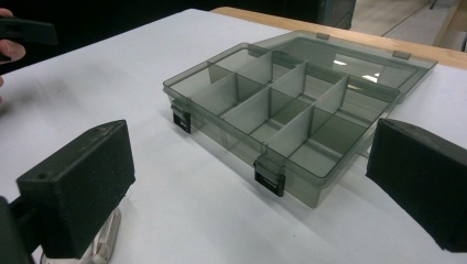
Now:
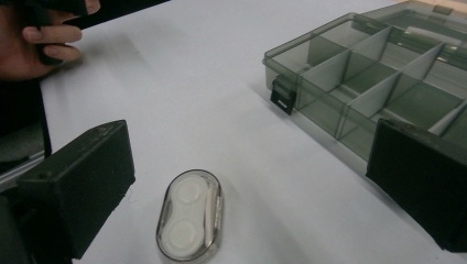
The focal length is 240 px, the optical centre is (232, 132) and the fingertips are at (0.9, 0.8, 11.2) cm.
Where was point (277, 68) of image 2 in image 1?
[174, 95]
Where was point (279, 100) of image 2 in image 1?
[181, 122]
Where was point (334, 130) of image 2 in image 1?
[223, 142]
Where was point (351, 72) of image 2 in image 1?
[242, 91]
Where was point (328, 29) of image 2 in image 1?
[224, 57]
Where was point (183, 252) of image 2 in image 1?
out of view
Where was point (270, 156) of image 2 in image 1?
[168, 172]
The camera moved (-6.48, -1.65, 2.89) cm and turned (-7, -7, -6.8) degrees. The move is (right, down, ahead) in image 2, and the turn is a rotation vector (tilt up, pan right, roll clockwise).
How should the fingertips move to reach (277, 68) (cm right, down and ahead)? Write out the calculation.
Match in image 1: (174, 95)
Lens distortion: small
Corrected for the turn = (174, 95) rotated by (7, 7, 6.8) degrees = (210, 60)
Parallax in x = 210 - 277 = -67 px
Pixels from centre = 210 - 232 = -22 px
Depth = (focal length · move right - pixels from centre · move ahead) / parallax = (240 · (-6.48) - (-22) · 2.89) / (-67) = (-1555.2 - (-63.58)) / (-67) = -1491.62 / (-67) = 22.3 cm
Right of the camera = (x - centre x) · depth / focal length = (277 - 232) · 22.3 / 240 = 4.2 cm
Down from the camera = (y - centre y) · depth / focal length = (68 - 132) · 22.3 / 240 = -5.9 cm
From the fingertips = (right, down, depth) - fingertips = (4.2, -5.9, 22.3) - (0.9, 0.8, 11.2) = (3.3, -6.7, 11.1) cm
If I closed now, would that point be between the fingertips? no
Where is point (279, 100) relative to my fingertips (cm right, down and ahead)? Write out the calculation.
Match in image 1: (181, 122)
Lens distortion: small
Corrected for the turn = (181, 122) rotated by (7, 7, 6.8) degrees = (214, 89)
Parallax in x = 214 - 279 = -65 px
Pixels from centre = 214 - 232 = -18 px
Depth = (focal length · move right - pixels from centre · move ahead) / parallax = (240 · (-6.48) - (-18) · 2.89) / (-65) = (-1555.2 - (-52.02)) / (-65) = -1503.18 / (-65) = 23.1 cm
Right of the camera = (x - centre x) · depth / focal length = (279 - 232) · 23.1 / 240 = 4.5 cm
Down from the camera = (y - centre y) · depth / focal length = (100 - 132) · 23.1 / 240 = -3.1 cm
From the fingertips = (right, down, depth) - fingertips = (4.5, -3.1, 23.1) - (0.9, 0.8, 11.2) = (3.6, -3.9, 11.9) cm
If I closed now, would that point be between the fingertips? no
